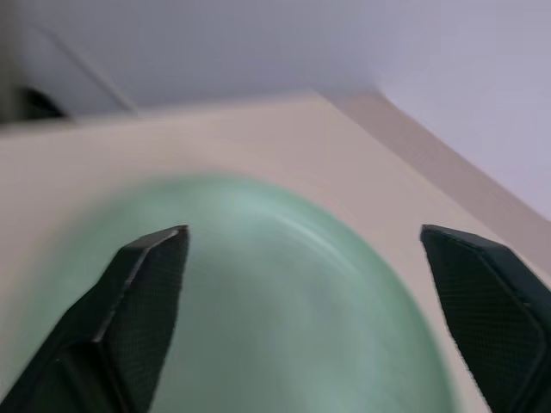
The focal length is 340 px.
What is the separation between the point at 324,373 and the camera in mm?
158

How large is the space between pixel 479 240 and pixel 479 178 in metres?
0.50

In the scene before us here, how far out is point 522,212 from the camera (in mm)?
485

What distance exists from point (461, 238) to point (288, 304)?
111mm

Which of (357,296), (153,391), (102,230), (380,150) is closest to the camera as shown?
(153,391)

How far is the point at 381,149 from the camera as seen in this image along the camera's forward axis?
411 mm

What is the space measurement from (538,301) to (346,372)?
12.1 centimetres

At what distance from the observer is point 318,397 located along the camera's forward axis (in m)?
0.15

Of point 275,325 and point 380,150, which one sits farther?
point 380,150

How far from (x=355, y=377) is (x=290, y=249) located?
7.6cm

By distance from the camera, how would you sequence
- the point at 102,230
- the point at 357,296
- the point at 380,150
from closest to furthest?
the point at 102,230 < the point at 357,296 < the point at 380,150

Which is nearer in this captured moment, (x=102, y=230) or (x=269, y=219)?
(x=102, y=230)

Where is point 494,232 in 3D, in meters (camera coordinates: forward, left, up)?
(0.383, -0.248, -0.027)

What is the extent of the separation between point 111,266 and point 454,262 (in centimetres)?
8.0

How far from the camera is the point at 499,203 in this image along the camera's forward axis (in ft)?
1.53

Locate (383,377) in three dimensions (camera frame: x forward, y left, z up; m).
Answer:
(0.171, -0.054, -0.086)

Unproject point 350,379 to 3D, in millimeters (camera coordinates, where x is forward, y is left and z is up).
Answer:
(163, -36, -82)

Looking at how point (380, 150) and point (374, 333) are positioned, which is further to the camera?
point (380, 150)

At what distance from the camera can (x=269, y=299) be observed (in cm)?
17.3

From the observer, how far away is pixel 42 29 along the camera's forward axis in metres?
0.86

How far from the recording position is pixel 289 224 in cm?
22.0

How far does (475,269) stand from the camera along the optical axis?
7.5 cm

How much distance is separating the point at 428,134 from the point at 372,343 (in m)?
0.46
